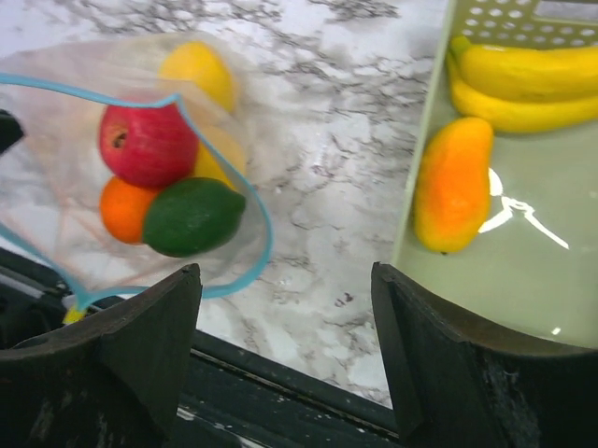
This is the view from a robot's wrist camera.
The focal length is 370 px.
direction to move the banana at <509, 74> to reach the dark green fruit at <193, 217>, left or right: left
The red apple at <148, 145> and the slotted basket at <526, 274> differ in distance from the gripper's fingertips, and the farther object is the slotted basket.
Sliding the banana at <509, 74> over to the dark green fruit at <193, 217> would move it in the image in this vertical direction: down.
